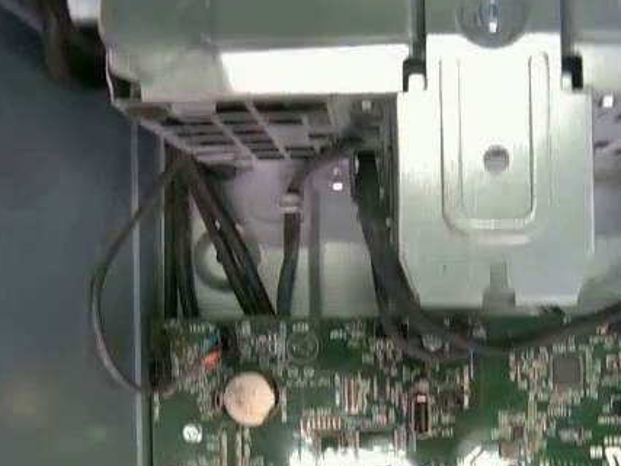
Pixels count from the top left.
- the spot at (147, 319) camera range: 23.0 cm
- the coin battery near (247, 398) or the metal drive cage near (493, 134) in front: the metal drive cage
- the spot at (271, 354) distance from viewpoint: 22.5 cm
